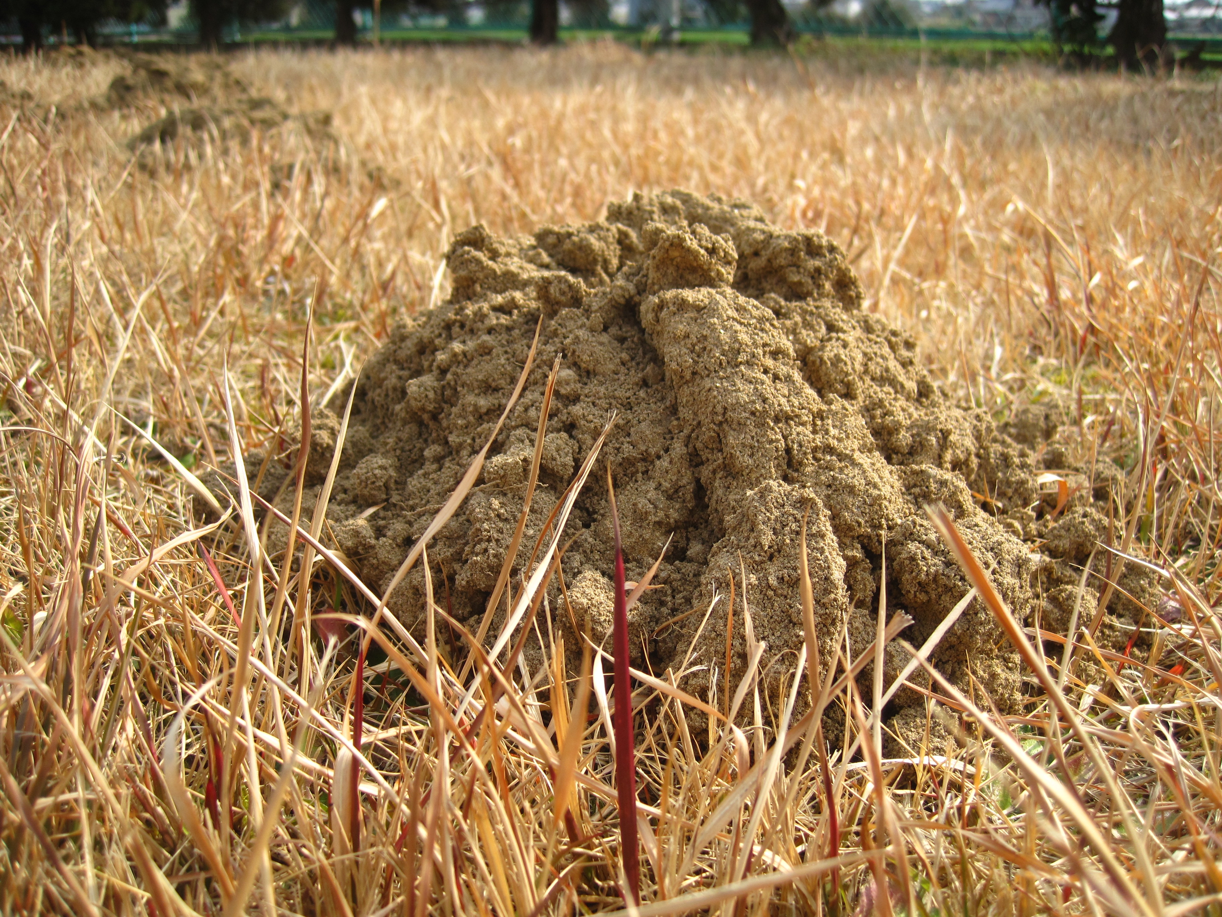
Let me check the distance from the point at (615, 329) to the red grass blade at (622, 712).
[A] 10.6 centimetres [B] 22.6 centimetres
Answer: [B]
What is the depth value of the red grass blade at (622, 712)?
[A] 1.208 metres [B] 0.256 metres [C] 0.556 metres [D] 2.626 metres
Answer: [B]
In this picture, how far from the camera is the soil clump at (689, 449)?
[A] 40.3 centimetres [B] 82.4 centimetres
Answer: [A]
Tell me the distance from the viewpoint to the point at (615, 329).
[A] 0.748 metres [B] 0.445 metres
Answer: [B]
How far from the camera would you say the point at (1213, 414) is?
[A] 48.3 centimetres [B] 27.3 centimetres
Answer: [A]
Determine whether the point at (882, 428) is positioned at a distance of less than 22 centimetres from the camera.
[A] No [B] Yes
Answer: [A]
